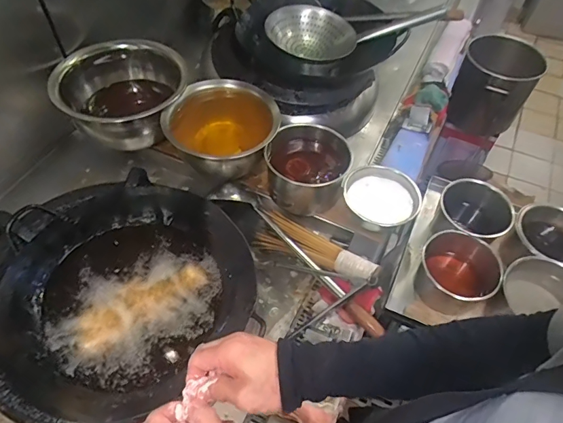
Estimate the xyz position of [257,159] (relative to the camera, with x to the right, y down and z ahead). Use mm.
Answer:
(-54, -118, 934)

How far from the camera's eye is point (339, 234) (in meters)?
0.981

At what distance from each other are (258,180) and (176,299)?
0.363m

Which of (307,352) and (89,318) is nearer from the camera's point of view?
(307,352)

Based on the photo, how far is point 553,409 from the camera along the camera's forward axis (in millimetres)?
253

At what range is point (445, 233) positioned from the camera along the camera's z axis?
844 millimetres

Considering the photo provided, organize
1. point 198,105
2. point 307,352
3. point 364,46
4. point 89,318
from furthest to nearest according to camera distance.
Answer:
1. point 364,46
2. point 198,105
3. point 89,318
4. point 307,352

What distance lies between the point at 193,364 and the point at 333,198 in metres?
0.538

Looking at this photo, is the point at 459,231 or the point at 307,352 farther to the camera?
the point at 459,231

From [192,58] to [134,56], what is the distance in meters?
0.416

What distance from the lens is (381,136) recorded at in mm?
1237

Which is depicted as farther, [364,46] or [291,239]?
[364,46]

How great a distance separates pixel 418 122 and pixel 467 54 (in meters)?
0.644

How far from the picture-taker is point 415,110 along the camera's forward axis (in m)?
1.111

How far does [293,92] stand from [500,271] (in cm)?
65.5

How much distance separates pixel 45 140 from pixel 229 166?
52.1 cm

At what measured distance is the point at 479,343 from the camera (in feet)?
1.425

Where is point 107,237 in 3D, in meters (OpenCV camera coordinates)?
(-0.358, 0.054, 0.855)

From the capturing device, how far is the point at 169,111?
0.919m

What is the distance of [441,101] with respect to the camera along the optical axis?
1094mm

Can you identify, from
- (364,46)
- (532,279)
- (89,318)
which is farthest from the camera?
(364,46)

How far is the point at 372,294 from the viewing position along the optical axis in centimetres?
83.6

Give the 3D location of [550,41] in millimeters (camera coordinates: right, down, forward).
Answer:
(1555, -980, 2367)
